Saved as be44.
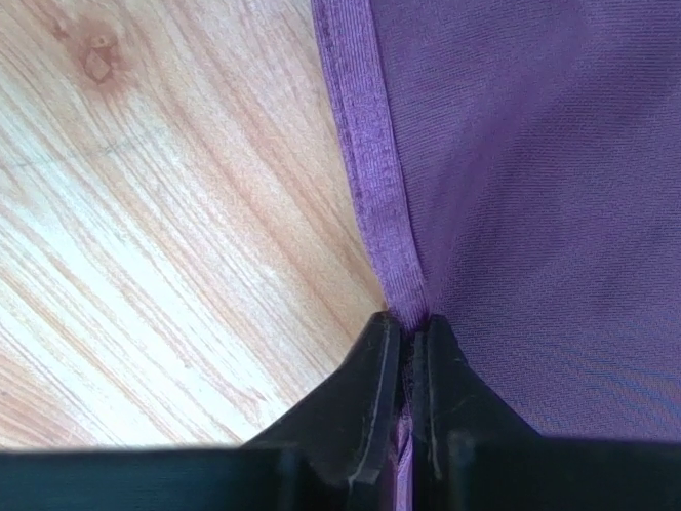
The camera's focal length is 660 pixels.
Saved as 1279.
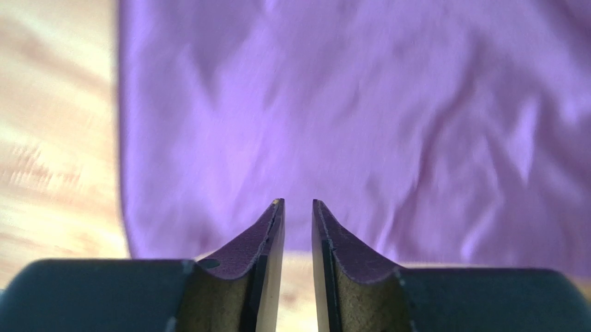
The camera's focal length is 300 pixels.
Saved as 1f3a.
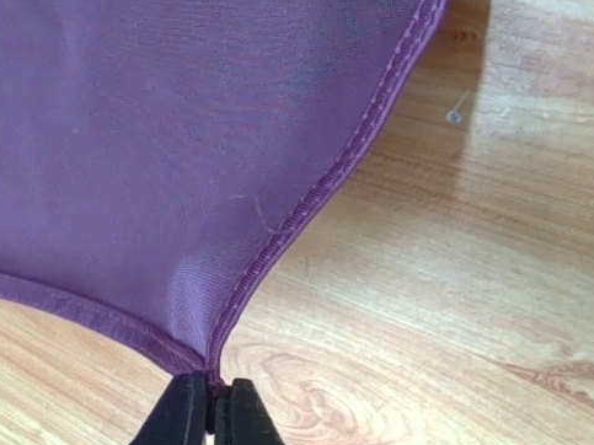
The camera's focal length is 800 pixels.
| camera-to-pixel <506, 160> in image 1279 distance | 21cm |
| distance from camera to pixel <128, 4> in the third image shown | 20cm |
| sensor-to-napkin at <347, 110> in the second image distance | 19cm |
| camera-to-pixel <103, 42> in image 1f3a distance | 20cm |
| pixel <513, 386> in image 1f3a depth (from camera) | 18cm |
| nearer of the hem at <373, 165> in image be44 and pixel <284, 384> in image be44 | the hem at <373, 165> in image be44 |
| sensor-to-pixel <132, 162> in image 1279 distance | 21cm |
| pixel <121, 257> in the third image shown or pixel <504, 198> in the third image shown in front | pixel <504, 198> in the third image shown |
